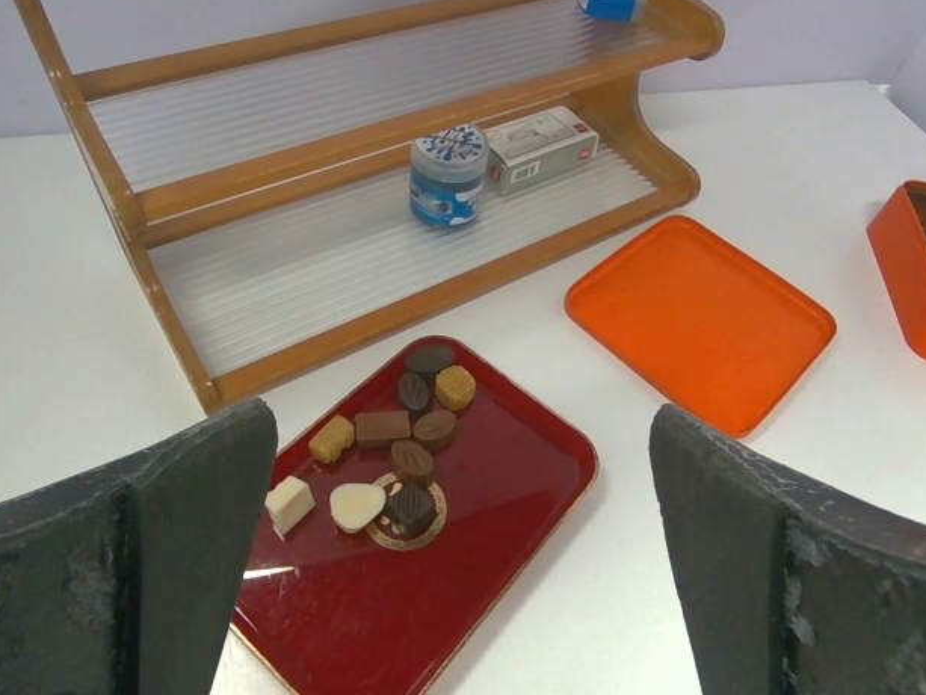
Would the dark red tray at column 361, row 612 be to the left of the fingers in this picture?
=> yep
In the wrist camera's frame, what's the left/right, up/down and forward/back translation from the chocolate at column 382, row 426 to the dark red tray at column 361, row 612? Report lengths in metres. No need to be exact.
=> 0.00 to the left, 0.10 down and 0.06 back
